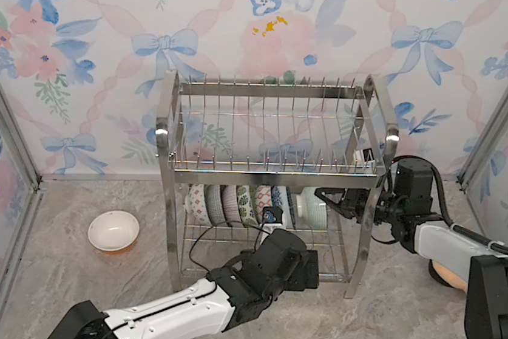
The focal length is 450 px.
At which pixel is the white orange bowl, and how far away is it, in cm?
(116, 232), 108.4 cm
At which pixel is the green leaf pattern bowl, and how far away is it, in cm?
(244, 199), 101.9 cm
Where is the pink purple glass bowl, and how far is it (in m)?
(232, 215), 1.025 m
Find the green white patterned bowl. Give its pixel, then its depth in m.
(198, 214), 1.025 m
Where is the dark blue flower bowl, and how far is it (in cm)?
(215, 205), 102.2 cm
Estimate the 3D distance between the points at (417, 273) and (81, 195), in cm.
85.5
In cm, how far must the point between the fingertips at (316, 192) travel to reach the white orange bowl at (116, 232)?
47.8
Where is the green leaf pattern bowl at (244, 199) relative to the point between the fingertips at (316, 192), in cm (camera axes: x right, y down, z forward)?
-14.7, 1.2, 6.8
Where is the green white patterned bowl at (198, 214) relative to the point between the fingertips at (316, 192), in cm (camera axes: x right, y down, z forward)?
-25.3, 4.4, 7.4
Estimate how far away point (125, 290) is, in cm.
101.4
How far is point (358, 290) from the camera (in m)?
1.008
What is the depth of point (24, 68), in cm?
102.0
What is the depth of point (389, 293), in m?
1.013
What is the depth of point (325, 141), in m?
1.106
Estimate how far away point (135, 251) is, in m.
1.081
